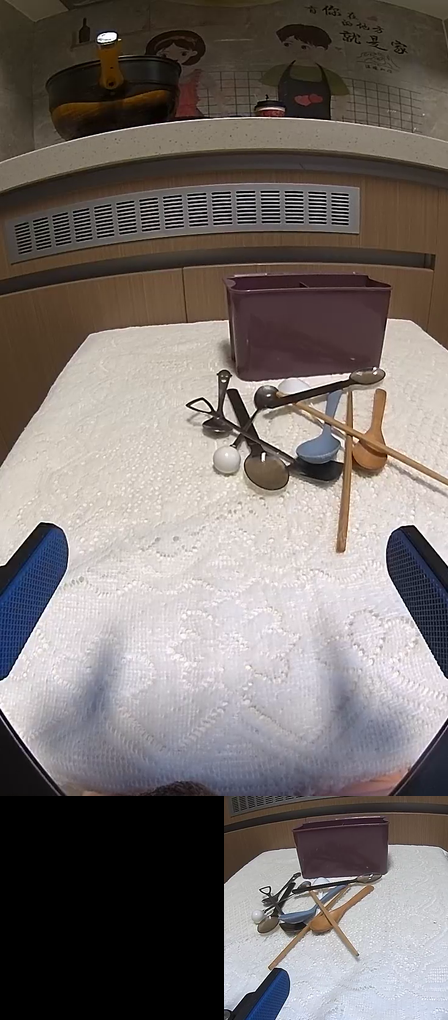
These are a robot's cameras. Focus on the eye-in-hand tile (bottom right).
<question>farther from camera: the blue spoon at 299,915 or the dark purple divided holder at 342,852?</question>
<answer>dark purple divided holder</answer>
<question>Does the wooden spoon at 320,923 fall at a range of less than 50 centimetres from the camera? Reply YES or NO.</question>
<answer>YES</answer>
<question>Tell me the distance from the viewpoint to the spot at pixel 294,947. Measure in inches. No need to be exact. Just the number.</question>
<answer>11</answer>
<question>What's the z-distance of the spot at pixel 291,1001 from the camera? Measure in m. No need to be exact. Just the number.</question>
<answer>0.20</answer>
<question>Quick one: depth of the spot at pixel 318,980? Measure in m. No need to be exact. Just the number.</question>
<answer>0.22</answer>
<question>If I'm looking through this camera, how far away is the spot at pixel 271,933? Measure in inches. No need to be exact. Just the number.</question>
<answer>12</answer>
